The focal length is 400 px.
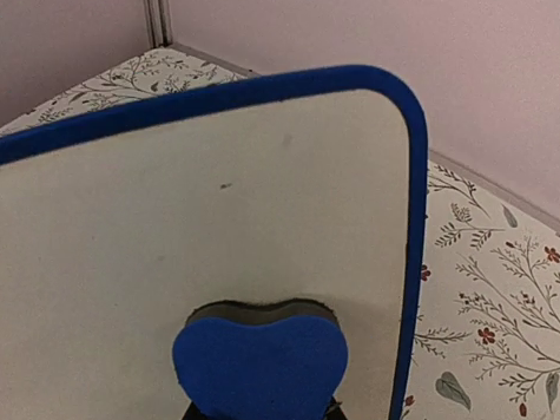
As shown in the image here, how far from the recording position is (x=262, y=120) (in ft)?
0.268

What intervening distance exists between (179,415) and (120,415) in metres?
0.018

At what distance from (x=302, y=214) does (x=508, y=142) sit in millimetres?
370

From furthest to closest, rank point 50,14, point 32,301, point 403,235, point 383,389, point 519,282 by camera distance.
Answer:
point 50,14, point 519,282, point 383,389, point 403,235, point 32,301

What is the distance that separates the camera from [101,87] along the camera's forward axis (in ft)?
1.631

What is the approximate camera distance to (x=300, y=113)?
3.29 inches

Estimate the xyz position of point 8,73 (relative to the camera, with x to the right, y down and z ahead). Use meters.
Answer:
(-0.382, -0.193, 0.456)

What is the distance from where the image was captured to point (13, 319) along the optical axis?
0.265 feet

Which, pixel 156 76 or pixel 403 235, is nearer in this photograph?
pixel 403 235

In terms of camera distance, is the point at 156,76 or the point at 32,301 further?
the point at 156,76

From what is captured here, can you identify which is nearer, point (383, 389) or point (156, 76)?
point (383, 389)

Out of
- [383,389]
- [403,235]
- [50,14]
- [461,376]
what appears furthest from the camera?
[50,14]

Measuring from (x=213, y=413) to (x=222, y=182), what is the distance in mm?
50

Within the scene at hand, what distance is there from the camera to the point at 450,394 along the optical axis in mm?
236

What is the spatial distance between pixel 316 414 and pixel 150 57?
0.592 m

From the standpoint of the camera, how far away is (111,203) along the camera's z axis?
79mm

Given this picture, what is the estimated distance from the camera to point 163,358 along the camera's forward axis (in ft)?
0.317

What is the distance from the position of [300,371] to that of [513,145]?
1.275 feet

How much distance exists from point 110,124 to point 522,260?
354mm

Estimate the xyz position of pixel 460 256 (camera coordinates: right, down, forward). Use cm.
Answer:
(15.3, 4.0, 31.7)

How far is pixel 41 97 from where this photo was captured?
51.9 centimetres

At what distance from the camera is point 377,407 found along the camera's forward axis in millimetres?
129

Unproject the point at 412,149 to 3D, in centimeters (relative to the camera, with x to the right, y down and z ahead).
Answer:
(3.2, -1.5, 9.4)
